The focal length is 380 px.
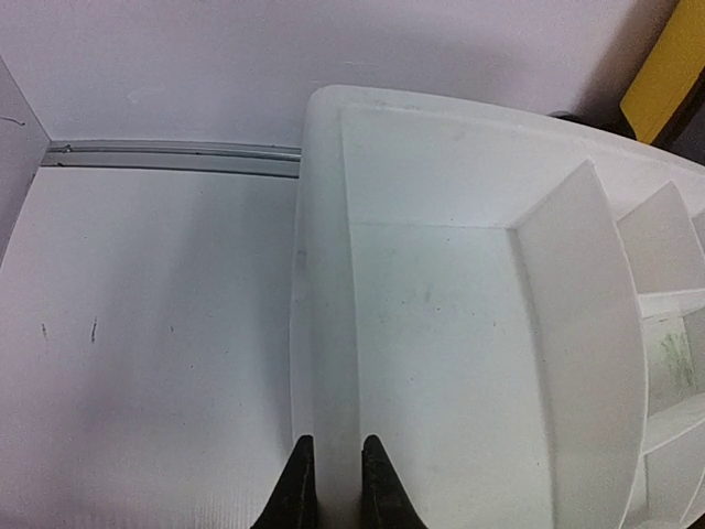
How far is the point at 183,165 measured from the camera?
0.388 metres

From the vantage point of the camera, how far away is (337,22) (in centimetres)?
28.3

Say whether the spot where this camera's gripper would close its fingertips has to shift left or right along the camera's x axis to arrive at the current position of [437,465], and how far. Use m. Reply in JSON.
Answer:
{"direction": "right", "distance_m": 0.034}

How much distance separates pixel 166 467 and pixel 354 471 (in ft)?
0.933

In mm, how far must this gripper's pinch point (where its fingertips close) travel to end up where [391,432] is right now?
31

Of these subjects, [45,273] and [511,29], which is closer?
[511,29]

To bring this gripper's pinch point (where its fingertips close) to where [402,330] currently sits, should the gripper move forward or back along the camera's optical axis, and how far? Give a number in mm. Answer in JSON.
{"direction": "forward", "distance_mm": 39}

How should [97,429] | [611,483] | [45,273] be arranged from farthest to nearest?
[45,273], [97,429], [611,483]

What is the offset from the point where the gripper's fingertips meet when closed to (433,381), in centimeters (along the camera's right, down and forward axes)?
(3.3, -0.9, 3.3)

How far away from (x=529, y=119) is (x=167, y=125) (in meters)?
0.402

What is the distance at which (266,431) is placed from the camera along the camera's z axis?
292 millimetres

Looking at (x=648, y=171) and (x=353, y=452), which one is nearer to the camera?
(x=353, y=452)

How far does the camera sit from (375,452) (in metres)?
0.081

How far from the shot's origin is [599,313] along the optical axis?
0.109m

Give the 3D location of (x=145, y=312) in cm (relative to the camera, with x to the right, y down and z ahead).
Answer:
(-18.3, 5.0, 31.5)

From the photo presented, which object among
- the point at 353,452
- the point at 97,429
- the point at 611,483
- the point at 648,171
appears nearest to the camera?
the point at 353,452

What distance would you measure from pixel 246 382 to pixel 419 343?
22.1 centimetres

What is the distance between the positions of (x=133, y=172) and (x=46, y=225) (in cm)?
12.1

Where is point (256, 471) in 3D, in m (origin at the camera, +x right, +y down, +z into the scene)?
(-0.073, 0.178, 0.277)

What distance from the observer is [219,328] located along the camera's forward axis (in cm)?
32.1

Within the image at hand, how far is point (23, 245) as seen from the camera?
316mm

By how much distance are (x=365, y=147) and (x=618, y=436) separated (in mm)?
129

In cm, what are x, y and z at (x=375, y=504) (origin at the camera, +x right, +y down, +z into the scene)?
(0.6, 4.8, 6.2)

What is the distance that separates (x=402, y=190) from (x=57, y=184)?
0.426 metres

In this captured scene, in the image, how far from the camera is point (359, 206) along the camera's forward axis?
0.137m

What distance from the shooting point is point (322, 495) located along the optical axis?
0.065m

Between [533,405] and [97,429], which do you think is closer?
[533,405]
